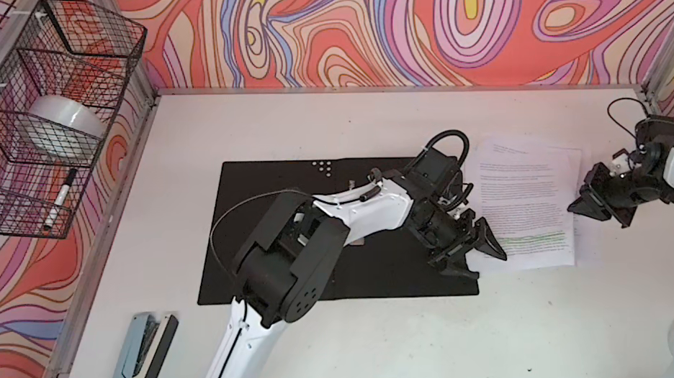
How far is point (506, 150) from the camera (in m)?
1.13
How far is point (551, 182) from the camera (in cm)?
104.2
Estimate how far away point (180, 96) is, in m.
1.25
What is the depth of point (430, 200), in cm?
81.2
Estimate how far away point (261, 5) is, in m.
1.11
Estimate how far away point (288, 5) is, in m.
1.11
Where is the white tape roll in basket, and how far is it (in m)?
(60, 114), 0.751 m
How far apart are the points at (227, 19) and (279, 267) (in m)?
0.72
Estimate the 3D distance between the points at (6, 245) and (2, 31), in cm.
32.1
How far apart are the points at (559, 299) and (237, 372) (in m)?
0.57
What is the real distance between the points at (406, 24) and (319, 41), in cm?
19.7
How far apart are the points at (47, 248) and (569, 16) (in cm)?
110.8
